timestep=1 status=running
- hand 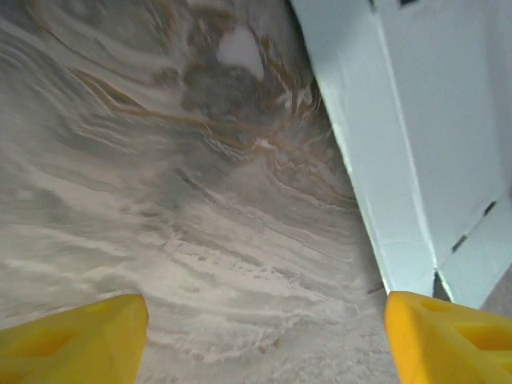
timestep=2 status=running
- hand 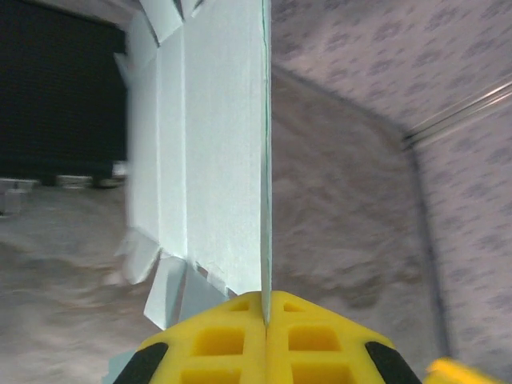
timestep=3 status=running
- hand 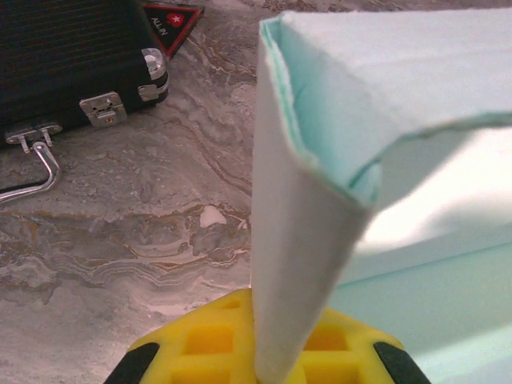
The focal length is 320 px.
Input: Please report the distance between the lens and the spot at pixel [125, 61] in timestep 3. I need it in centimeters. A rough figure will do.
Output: 21 cm
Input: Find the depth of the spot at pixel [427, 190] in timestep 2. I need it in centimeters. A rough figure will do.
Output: 78 cm
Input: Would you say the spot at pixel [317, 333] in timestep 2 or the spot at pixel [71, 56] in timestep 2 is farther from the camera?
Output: the spot at pixel [71, 56] in timestep 2
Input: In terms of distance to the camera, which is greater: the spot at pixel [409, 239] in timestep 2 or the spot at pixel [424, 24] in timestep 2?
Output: the spot at pixel [409, 239] in timestep 2
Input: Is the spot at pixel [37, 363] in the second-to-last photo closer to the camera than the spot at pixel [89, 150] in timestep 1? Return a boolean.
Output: false
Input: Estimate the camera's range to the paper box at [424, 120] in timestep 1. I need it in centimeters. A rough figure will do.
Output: 17 cm
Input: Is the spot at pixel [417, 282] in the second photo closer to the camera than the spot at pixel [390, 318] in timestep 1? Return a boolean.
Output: false
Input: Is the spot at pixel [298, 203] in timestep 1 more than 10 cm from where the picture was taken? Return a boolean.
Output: true
